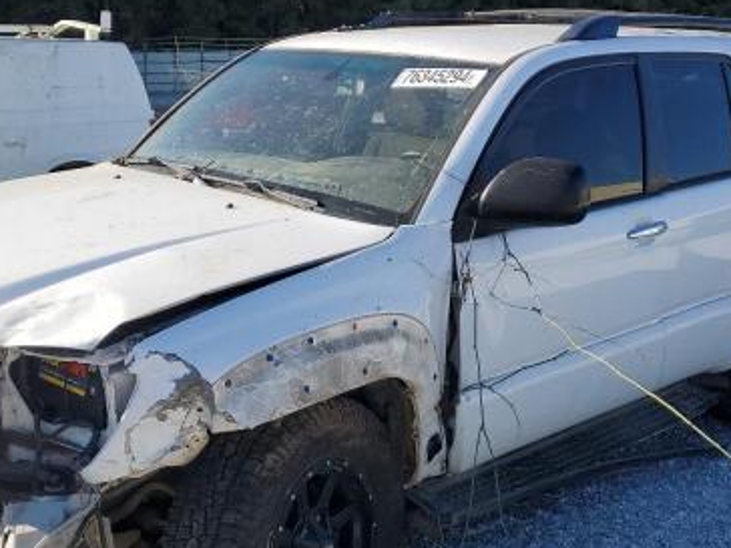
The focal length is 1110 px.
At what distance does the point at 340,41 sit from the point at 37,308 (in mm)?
2087

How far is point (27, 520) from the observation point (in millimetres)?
2685

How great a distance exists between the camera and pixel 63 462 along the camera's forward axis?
9.18 feet

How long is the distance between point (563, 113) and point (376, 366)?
1389 mm

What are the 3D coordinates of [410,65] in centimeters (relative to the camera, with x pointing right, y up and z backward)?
(16, 76, -410)

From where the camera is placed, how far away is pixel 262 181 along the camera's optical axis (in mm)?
3901

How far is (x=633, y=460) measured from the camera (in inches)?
190

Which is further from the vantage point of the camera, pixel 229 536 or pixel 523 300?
pixel 523 300

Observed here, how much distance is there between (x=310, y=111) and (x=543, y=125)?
0.85 m

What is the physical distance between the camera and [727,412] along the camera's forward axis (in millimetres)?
5492

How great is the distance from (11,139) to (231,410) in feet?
24.6

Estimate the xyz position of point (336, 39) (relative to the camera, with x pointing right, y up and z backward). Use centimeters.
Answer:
(-12, 96, -459)

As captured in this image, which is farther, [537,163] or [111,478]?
[537,163]

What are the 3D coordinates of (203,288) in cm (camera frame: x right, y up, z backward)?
(-43, -4, -294)

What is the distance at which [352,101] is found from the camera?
13.3 ft

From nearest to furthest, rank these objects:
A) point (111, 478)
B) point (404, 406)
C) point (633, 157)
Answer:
point (111, 478) < point (404, 406) < point (633, 157)

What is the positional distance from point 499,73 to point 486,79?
0.16 feet

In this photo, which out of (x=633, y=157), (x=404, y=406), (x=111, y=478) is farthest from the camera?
(x=633, y=157)

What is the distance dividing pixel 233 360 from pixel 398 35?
79.0 inches

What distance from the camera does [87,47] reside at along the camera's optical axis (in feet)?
33.4

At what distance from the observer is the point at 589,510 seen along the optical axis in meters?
4.58

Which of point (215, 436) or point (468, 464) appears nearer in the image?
point (215, 436)

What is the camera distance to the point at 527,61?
156 inches
